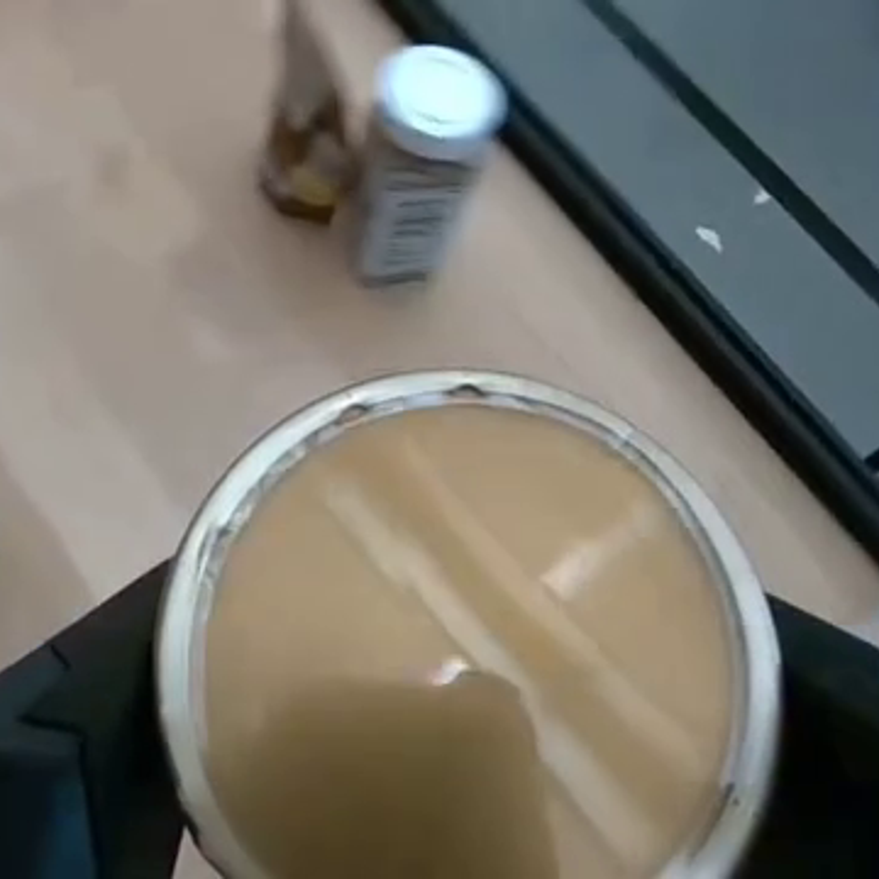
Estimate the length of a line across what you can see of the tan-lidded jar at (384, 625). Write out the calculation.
Real size: about 5.9 cm
Edge pixels: (159, 625), (772, 625)
Apparent size = 772 - 159 = 613 px
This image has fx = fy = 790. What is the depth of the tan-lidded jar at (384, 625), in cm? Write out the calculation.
Depth = focal length * real size / apparent size = 790 * 5.9 / 613 = 7.6 cm
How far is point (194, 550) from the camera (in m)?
0.08
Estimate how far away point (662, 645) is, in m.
0.07
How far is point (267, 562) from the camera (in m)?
0.08
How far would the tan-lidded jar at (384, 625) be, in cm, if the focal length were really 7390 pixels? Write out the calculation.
Depth = focal length * real size / apparent size = 7390 * 5.9 / 613 = 71.1 cm
